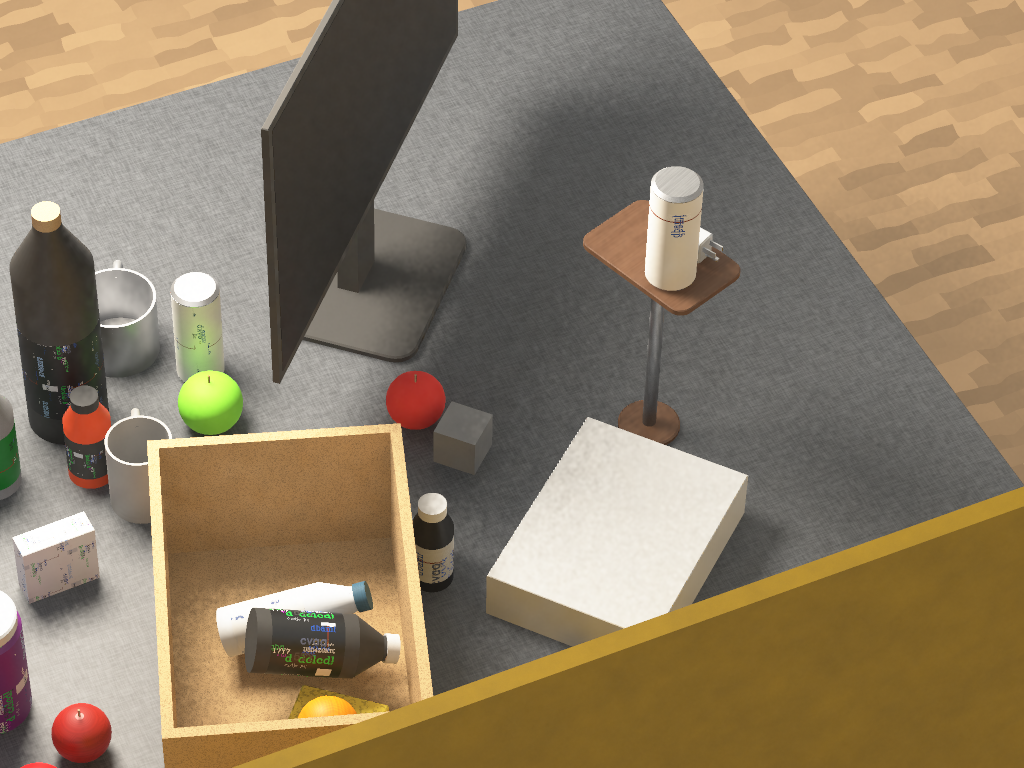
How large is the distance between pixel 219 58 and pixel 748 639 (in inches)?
94.94

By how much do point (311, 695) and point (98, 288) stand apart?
2.002 ft

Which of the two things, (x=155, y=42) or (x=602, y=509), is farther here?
(x=155, y=42)

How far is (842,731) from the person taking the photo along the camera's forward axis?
3.059 meters

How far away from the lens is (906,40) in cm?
515.2

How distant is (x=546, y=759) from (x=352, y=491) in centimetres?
67.4

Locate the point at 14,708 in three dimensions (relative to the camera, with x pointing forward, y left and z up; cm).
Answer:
(334.1, 49.8, -32.5)

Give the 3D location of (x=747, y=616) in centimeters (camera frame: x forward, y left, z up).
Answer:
(285.8, -20.2, -19.9)

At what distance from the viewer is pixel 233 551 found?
3.529 meters

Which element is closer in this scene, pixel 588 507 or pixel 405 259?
pixel 588 507

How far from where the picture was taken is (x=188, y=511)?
347.9 cm

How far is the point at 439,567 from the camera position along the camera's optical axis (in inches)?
136.71

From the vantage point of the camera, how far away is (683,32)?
4.114m

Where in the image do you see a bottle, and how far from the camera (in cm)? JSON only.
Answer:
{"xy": [56, 320], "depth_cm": 348.8}

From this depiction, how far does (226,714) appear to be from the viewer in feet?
11.096

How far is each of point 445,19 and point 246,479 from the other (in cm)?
66.6

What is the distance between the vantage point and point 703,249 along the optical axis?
344.8 cm

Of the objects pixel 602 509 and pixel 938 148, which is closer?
pixel 602 509
